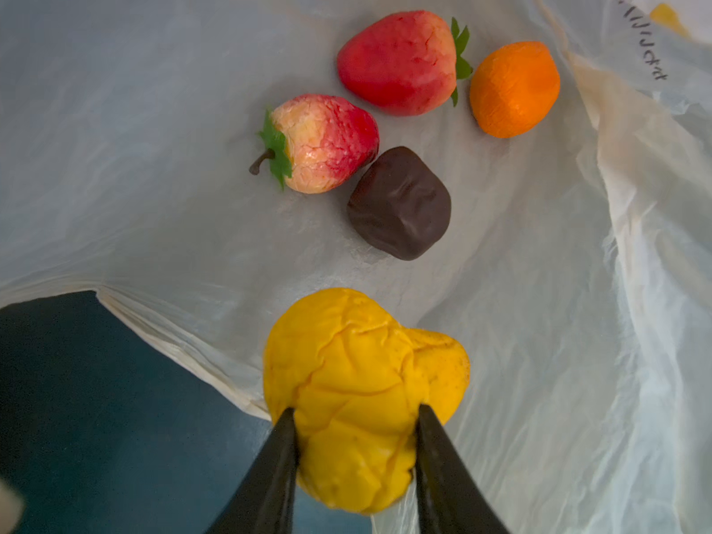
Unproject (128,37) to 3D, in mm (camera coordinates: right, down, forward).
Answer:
(-129, -122, 166)

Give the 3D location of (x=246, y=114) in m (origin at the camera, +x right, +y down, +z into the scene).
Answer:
(-0.069, -0.089, 0.185)

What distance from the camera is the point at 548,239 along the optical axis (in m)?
0.26

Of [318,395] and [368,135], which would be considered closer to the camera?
[318,395]

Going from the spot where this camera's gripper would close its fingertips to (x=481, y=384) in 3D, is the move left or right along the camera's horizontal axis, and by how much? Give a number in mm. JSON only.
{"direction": "right", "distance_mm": 101}

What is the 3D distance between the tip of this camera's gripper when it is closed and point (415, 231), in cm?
11.1

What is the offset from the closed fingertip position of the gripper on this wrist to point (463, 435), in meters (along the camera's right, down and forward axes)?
(0.085, 0.075, 0.142)

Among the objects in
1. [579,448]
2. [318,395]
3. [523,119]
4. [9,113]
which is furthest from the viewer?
[579,448]

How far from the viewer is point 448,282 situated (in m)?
0.23

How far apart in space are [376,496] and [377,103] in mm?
199

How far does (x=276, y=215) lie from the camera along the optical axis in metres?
0.19

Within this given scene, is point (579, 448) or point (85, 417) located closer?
point (85, 417)

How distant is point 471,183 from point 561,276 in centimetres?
11.6

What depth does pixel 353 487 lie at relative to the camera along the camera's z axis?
0.08 meters

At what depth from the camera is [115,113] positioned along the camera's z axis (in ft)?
0.54

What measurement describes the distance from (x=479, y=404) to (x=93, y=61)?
33.1 centimetres

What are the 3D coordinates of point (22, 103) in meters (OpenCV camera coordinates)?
(-0.175, -0.081, 0.153)

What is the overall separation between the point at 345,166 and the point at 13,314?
192 millimetres

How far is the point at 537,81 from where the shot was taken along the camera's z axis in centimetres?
20.4

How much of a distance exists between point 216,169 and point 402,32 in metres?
0.14

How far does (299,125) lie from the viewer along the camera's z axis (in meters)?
0.16

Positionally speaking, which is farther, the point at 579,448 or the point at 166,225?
the point at 579,448

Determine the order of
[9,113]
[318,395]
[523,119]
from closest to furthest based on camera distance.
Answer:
[318,395]
[9,113]
[523,119]

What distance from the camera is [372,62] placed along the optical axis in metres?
0.18

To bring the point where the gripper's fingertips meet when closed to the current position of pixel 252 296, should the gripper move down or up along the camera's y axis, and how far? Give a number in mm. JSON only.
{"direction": "up", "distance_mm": 32}

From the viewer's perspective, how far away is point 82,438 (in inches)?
6.51

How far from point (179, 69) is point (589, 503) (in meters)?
0.46
